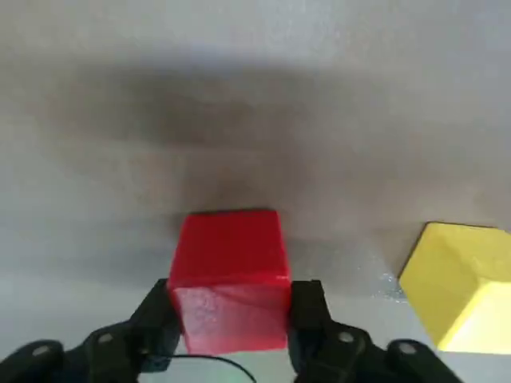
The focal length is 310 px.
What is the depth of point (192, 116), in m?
0.139
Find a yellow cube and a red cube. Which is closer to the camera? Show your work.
Yellow cube: pixel (459, 283), depth ≈ 14.6 cm
Red cube: pixel (231, 263), depth ≈ 12.3 cm
Depths: 12.3 < 14.6
Closer to the camera: red cube
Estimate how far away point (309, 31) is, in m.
0.125
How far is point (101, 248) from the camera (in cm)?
17.3
